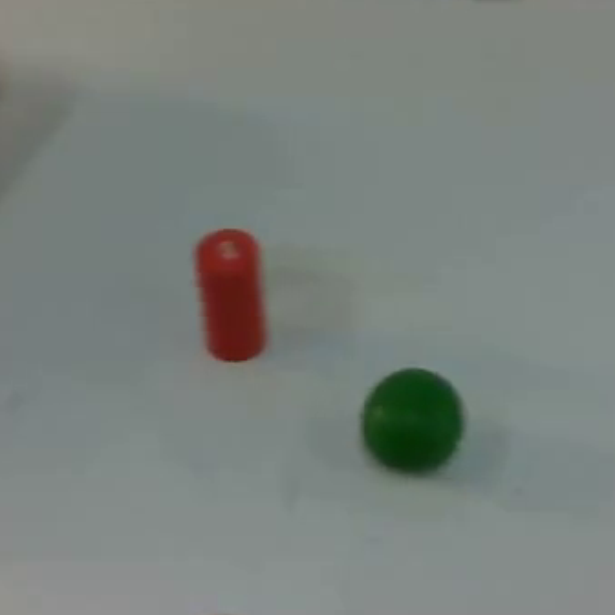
As the crow flies, the ball at (414, 418) to the cylinder at (231, 295) is 9.9 cm.
To grasp the ball, the gripper must open about 4.3 cm.
Relative to the camera, the ball sits at a depth of 45.7 cm.
